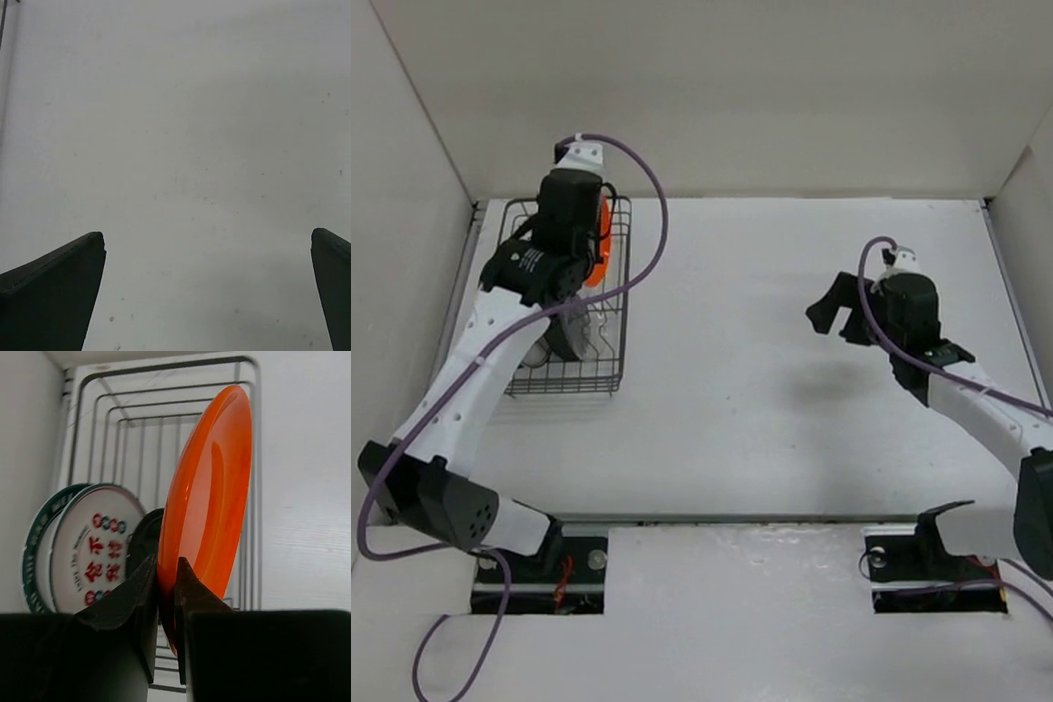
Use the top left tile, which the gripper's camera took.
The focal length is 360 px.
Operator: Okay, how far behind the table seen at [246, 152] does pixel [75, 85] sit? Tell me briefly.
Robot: 130 mm.
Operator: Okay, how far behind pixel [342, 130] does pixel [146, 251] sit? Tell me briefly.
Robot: 79 mm.
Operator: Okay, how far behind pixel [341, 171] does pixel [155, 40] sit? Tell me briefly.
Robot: 117 mm.
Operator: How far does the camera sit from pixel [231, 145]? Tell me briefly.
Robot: 292 mm from the camera.
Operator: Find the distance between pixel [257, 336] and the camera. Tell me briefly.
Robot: 254 mm.
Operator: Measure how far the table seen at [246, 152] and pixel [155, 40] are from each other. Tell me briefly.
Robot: About 154 mm.
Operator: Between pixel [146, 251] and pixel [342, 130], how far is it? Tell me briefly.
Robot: Estimated: 192 mm.
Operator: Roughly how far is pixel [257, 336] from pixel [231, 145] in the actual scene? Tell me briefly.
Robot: Straight line: 150 mm.
